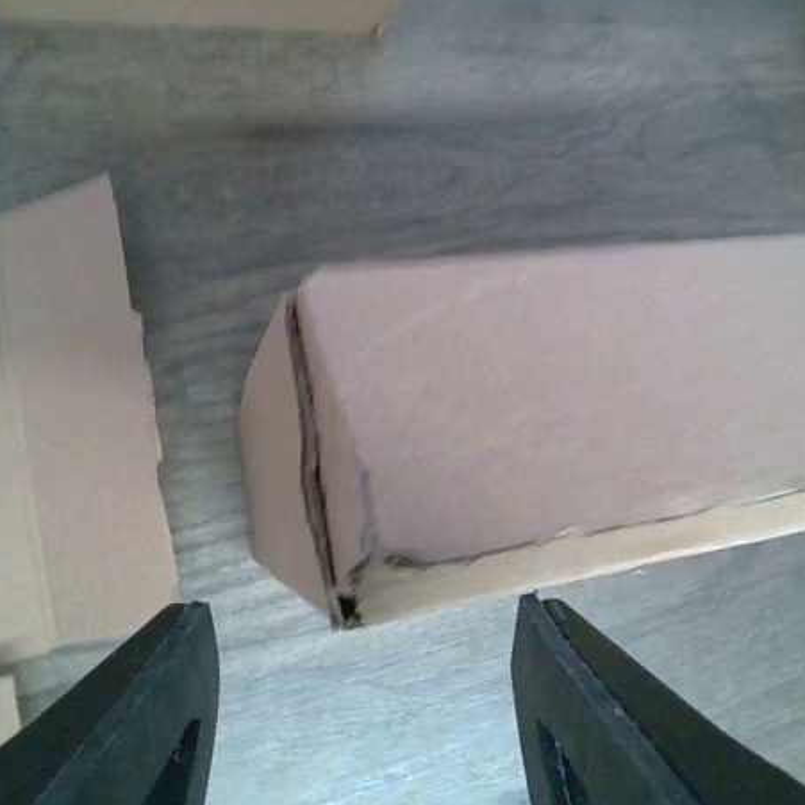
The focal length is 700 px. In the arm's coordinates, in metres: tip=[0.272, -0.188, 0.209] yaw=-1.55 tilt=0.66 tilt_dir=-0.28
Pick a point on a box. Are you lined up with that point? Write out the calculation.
Box: at (507, 423)
Going straight down, the gripper lands at: (338, 621)
Gap right in the picture ≈ 0.030 m
Gap up in the picture ≈ 0.032 m
Picture right, in the arm's axes = (cos(yaw), sin(yaw)) = (cos(-1.55), sin(-1.55)) = (0.021, -1.000)
Picture up, in the arm's axes = (-sin(yaw), cos(yaw)) = (1.000, 0.021)
Move = gap right × picture right + gap up × picture up = 0.030 × (0.021, -1.000) + 0.032 × (1.000, 0.021) = (0.033, -0.029) m
Goal = tip + move = (0.272, -0.188) + (0.033, -0.029) = (0.305, -0.217) m
Distance to move = √(0.033² + (-0.029)²) = 0.044 m
Lined up (within 0.02 m)? 0.044 ≥ 0.02, so no
